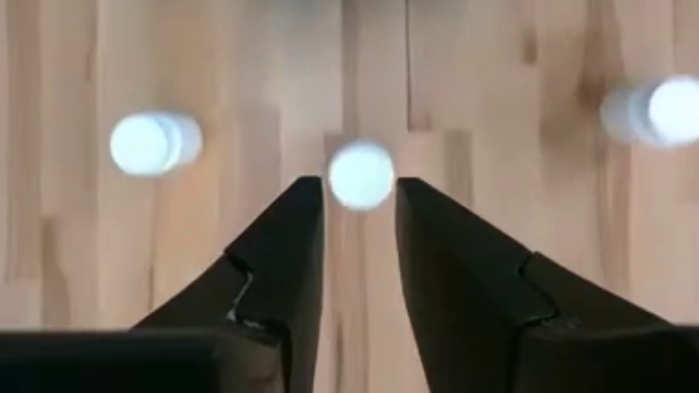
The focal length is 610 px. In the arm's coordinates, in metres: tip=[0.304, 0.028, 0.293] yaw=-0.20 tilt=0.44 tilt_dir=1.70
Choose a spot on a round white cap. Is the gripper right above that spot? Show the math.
Round white cap: pixel (360, 166)
Spot straight below the gripper: (398, 160)
Offset right in the picture ≈ -0.020 m
Offset up in the picture ≈ -0.001 m
Picture right, in the arm's axes = (cos(yaw), sin(yaw)) = (cos(-0.20), sin(-0.20)) = (0.980, -0.199)
Picture up, in the arm's axes = (-sin(yaw), cos(yaw)) = (0.199, 0.980)
Move = offset right * picture right + offset up * picture up = -0.020 * (0.980, -0.199) + (-0.001) * (0.199, 0.980) = (-0.020, 0.003) m
Target = tip + move = (0.304, 0.028) + (-0.020, 0.003) = (0.284, 0.031) m
Length of the move = sqrt((-0.020)^2 + 0.003^2) = 0.02022 m
Lined up (within 0.02 m)? 0.02022 >= 0.02, so no
